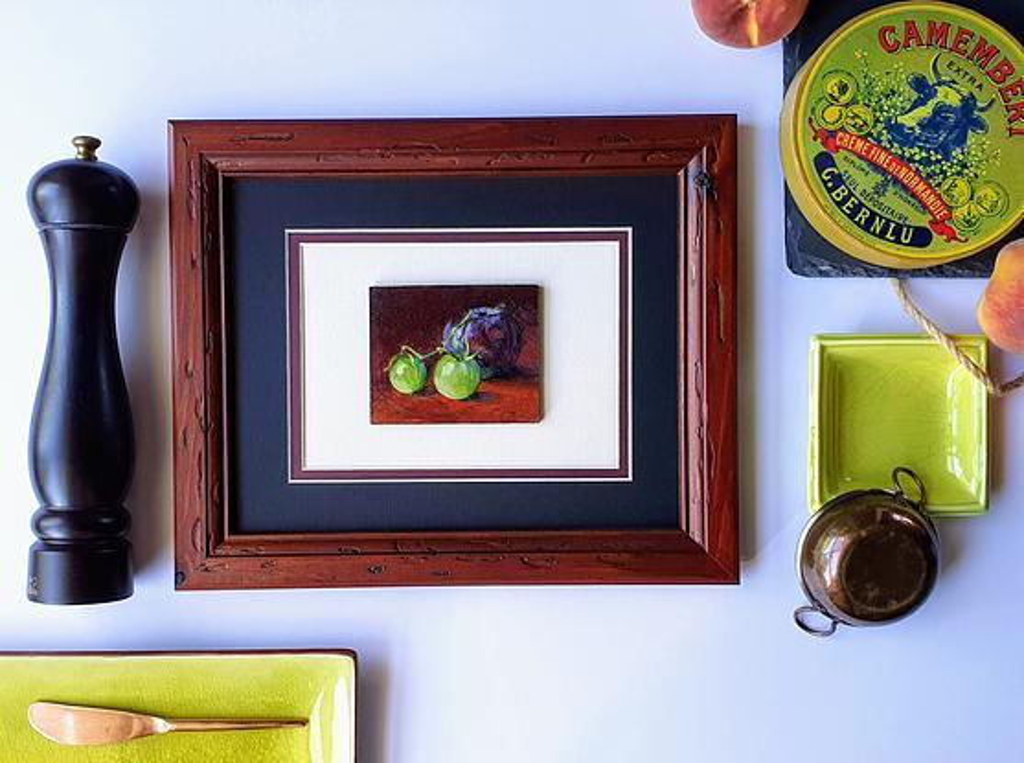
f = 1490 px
<question>Edge to edge, how wide is the copper pot at pixel 866,558?</question>
<answer>6.3 centimetres</answer>
<question>Next: overall length of the wooden butter knife at pixel 124,725.</question>
<answer>12.6 centimetres</answer>
<question>How wide is the green ceramic tray at pixel 898,418, for grasping purposes?</question>
<answer>9.1 centimetres</answer>
<question>Determine the length of the black wooden pepper grinder at pixel 83,387.</question>
<answer>20.9 centimetres</answer>
<question>what's the real distance the framed painting at pixel 451,353 to the wooden butter knife at pixel 124,725</question>
<answer>22.7 centimetres</answer>
<question>Work out how far the framed painting at pixel 451,353 is from the camera's viewpoint.</question>
<answer>69.9 centimetres</answer>
<question>What's the camera's distance to the green ceramic tray at pixel 898,418?</question>
<answer>70.2 centimetres</answer>
